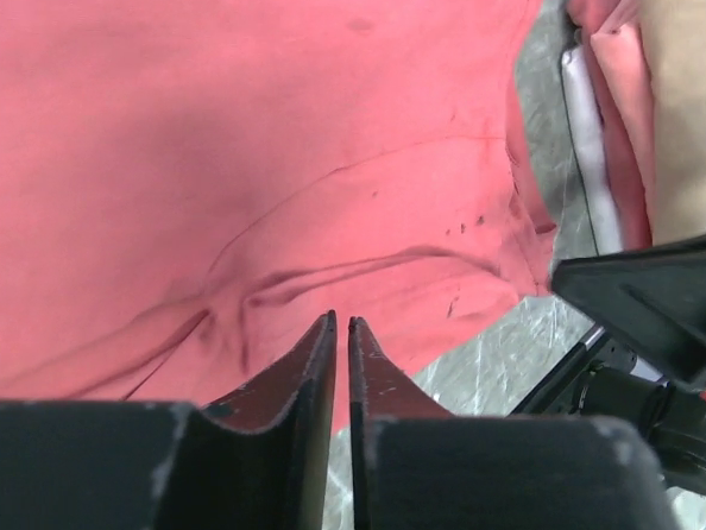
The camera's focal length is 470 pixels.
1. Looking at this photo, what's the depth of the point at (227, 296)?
roughly 22.5 cm
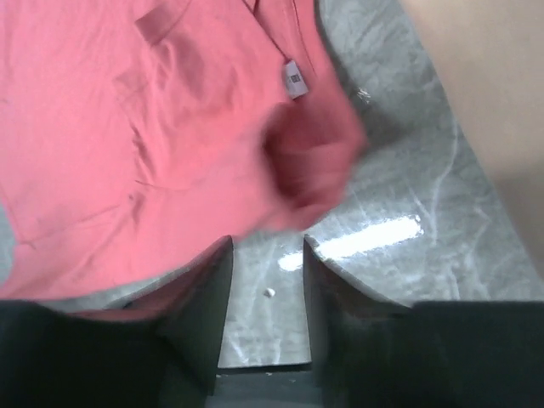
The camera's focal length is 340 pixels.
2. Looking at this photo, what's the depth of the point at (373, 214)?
roughly 23.8 cm
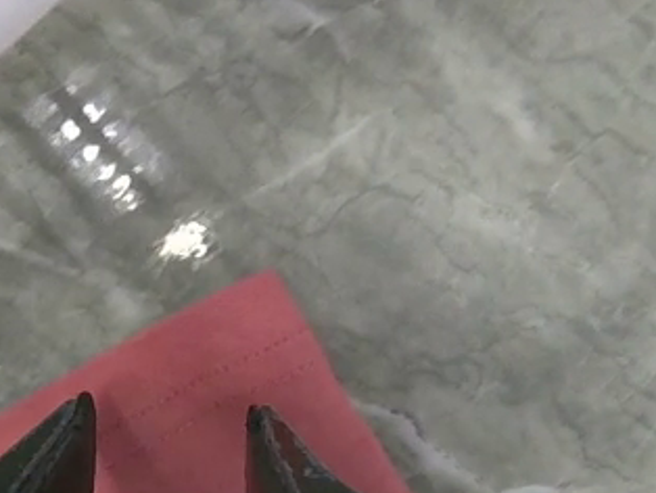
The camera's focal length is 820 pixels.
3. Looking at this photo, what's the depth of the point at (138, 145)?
roughly 16.3 cm
